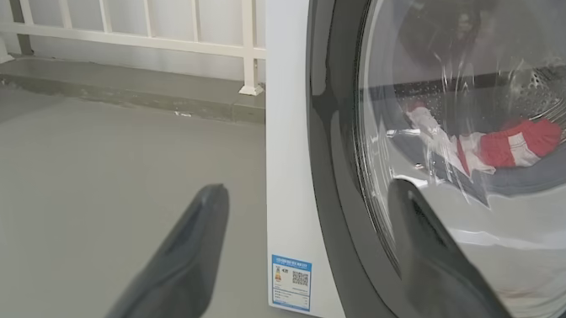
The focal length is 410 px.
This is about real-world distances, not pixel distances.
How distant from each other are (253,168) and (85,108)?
0.70 meters

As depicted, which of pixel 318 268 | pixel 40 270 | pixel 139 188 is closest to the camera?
pixel 318 268

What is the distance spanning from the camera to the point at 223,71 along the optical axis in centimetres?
138.9

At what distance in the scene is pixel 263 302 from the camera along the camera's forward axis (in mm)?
736

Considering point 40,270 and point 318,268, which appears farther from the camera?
point 40,270

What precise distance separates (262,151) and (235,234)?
1.152 feet

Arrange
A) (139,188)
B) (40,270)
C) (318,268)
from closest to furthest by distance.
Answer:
(318,268) < (40,270) < (139,188)

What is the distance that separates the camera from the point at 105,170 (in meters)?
1.11

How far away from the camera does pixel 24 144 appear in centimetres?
124.6

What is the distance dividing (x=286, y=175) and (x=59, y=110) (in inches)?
45.69

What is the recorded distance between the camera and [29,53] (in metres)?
1.56

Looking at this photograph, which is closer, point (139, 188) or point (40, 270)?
point (40, 270)

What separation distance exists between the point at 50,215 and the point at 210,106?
553 millimetres

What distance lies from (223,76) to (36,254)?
77.9 centimetres

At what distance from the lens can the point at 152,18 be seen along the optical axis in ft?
4.19

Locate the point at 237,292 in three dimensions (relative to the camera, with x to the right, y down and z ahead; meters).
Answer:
(-0.080, 0.232, 0.757)

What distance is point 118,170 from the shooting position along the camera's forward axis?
1110 millimetres

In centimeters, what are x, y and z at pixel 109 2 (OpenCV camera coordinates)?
(-55.1, -49.6, 130.3)

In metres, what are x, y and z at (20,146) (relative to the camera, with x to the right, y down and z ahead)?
(-0.753, -0.037, 1.238)

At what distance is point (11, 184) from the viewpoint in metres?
1.07

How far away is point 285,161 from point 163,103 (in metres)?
0.96

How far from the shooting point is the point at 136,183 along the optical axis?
1.06 m
